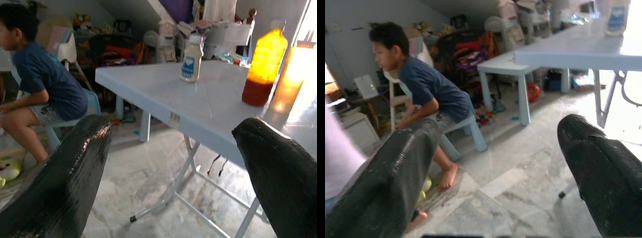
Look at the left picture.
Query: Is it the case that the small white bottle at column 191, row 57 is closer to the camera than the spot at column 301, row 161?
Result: Nope
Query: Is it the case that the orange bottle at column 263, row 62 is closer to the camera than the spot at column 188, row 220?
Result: Yep
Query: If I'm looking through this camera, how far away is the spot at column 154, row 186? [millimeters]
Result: The camera is 1229 mm from the spot at column 154, row 186.
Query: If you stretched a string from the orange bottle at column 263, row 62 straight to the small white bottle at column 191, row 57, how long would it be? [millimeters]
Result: I'd say 209 mm.
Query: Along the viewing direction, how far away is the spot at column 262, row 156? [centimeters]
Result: 8.1 cm or so.
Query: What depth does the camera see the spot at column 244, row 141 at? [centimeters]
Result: The depth is 9.4 cm.
